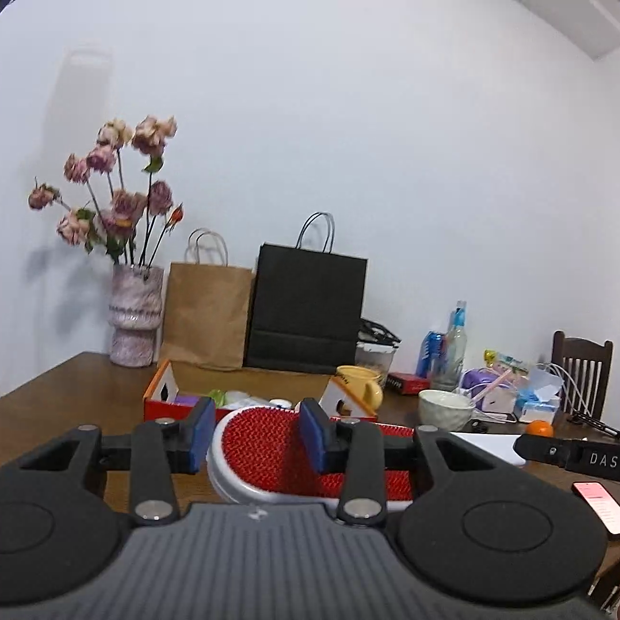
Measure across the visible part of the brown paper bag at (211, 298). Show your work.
Real size ≈ 20.6 cm
Endpoints: (166, 293), (249, 303)
Apparent size = √((249 - 166)² + (303 - 293)²) = 84 px
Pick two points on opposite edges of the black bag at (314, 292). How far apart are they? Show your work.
Real size ≈ 24.9 cm
Endpoints: (255, 286), (362, 298)
Apparent size = √((362 - 255)² + (298 - 286)²) = 108 px
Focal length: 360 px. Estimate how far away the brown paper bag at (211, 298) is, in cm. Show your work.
Depth = focal length · real size / apparent size = 360 · 20.6 / 84 = 88.3 cm
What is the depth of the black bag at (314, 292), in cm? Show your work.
Depth = focal length · real size / apparent size = 360 · 24.9 / 108 = 83.0 cm
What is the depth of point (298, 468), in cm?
13.3
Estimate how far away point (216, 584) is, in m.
0.041
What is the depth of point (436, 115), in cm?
86.7
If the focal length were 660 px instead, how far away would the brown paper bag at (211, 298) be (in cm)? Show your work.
Depth = focal length · real size / apparent size = 660 · 20.6 / 84 = 161.9 cm
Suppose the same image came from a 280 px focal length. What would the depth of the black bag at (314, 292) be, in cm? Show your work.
Depth = focal length · real size / apparent size = 280 · 24.9 / 108 = 64.6 cm
